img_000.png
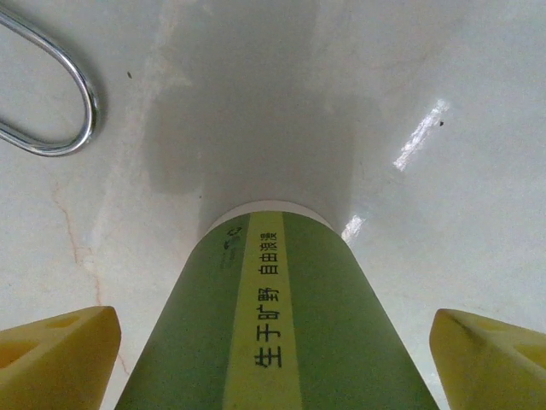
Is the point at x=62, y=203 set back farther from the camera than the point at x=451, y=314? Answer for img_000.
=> yep
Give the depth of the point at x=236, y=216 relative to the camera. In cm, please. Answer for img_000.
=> around 12.2 cm
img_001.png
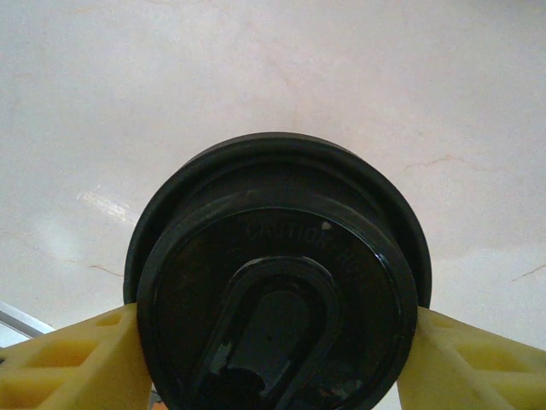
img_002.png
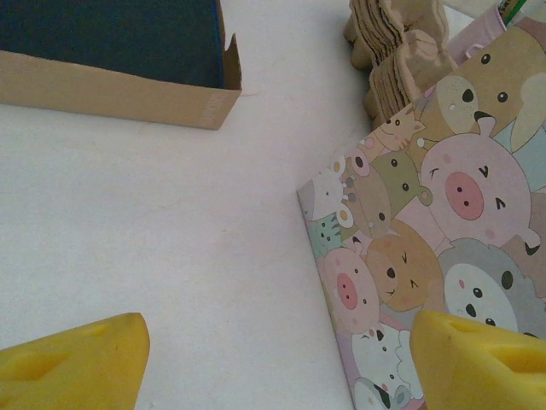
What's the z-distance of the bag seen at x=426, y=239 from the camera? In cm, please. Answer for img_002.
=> around 20.3 cm
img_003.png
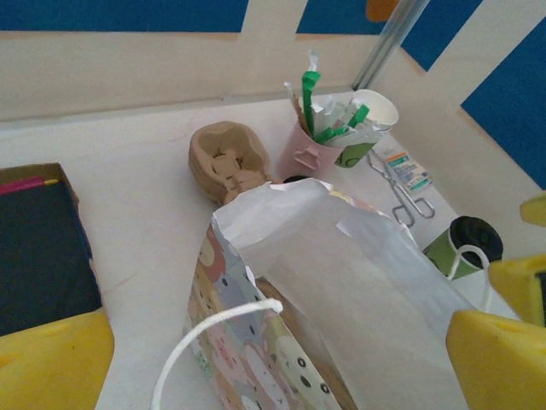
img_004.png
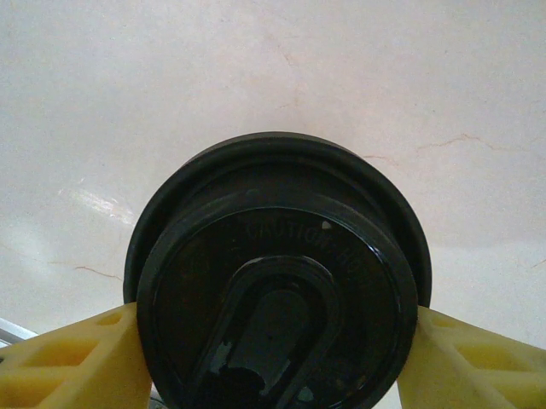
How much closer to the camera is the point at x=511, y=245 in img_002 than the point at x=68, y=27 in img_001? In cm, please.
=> 6.4 cm
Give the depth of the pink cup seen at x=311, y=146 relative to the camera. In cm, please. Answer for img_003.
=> around 52.2 cm
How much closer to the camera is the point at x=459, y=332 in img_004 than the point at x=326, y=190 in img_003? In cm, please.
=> 18.6 cm
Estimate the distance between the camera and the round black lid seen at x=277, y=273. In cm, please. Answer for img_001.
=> around 7.6 cm
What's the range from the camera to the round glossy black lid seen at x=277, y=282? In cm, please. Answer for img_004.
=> around 7.8 cm
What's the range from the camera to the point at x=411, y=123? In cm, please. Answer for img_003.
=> around 82.3 cm
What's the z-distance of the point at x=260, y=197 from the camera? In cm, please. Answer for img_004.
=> around 7.3 cm
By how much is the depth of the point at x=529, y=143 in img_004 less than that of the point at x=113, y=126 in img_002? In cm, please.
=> 5.5 cm
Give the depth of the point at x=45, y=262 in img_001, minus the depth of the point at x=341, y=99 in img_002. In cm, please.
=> -14.1 cm
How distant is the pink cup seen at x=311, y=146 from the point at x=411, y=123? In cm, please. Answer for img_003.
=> around 42.6 cm
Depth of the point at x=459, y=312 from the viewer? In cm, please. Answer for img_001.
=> around 24.4 cm
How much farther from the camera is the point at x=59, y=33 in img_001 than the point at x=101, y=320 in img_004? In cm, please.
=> 14.4 cm
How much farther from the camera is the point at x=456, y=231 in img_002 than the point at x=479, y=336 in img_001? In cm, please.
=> 11.0 cm
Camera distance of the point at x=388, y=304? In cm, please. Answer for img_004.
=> around 8.0 cm
